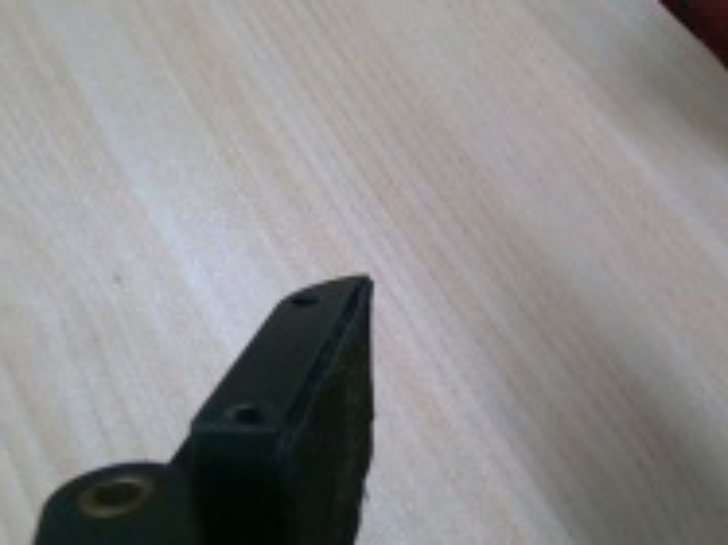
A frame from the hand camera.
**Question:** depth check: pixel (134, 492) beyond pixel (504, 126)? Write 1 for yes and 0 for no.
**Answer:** 0

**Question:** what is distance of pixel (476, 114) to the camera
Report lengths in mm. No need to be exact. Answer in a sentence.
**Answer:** The distance from the camera to pixel (476, 114) is 157mm.

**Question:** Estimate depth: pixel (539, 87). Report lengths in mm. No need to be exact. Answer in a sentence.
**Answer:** The distance from the camera to pixel (539, 87) comes out to 155mm.

